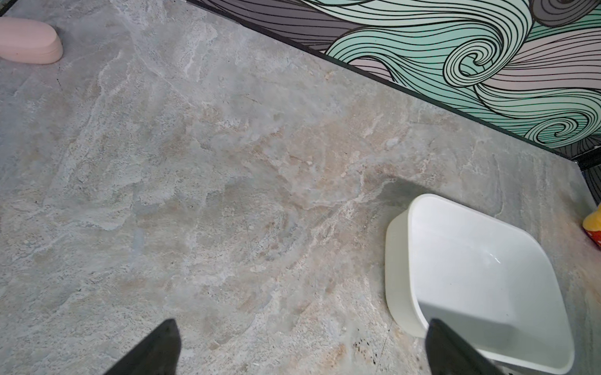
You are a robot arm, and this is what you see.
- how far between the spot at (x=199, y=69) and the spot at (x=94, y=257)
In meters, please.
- Just about 0.256 meters.
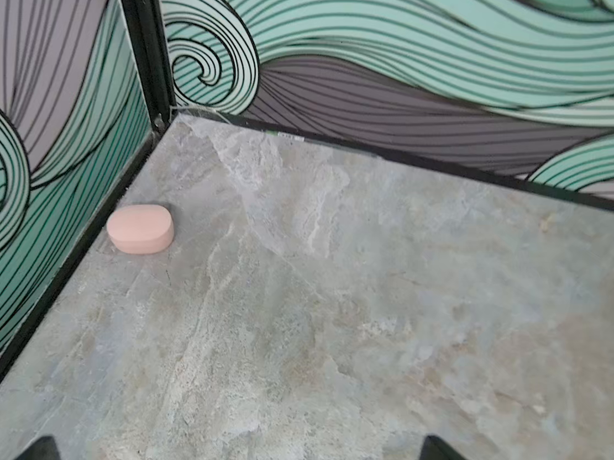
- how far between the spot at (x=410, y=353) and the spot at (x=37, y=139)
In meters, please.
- Just about 0.362 meters.
